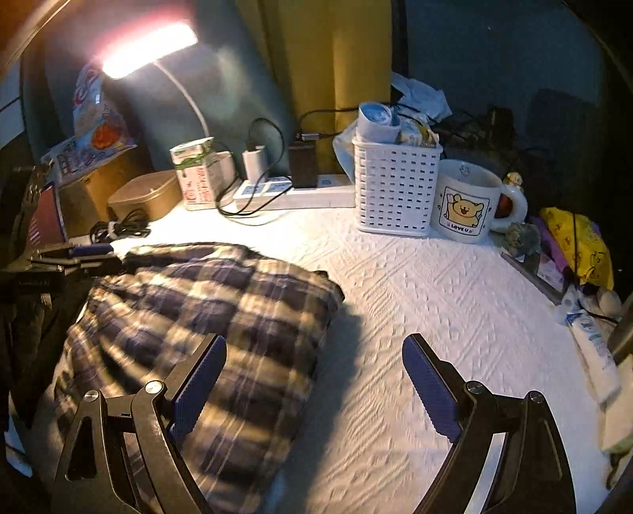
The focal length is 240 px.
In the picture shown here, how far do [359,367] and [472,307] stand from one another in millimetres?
129

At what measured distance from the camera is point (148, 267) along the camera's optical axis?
0.205m

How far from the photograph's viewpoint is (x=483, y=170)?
0.849ft

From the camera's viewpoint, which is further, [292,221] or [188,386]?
[292,221]

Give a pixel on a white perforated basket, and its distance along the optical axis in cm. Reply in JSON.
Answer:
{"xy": [396, 190], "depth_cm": 25.3}

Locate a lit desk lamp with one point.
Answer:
(146, 48)

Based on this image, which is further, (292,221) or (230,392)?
(292,221)

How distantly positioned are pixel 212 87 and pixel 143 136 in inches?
9.91

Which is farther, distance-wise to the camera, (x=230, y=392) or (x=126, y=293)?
(x=126, y=293)

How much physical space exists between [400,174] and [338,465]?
272 millimetres

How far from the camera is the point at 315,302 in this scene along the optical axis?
0.181 meters

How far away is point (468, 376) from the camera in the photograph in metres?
0.155

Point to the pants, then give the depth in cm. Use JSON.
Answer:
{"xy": [222, 316], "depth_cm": 15.9}

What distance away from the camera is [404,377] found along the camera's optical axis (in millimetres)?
166

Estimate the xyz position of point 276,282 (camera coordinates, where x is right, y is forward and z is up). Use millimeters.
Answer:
(-28, 183, -9)

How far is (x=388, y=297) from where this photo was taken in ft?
0.737

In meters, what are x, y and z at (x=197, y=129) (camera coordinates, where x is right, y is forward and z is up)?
(-0.209, 0.347, 0.252)

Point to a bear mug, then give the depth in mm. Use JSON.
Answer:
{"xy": [467, 202], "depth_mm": 237}

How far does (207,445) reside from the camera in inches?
3.88

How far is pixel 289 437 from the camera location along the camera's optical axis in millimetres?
123

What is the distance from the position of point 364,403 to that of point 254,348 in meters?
0.089
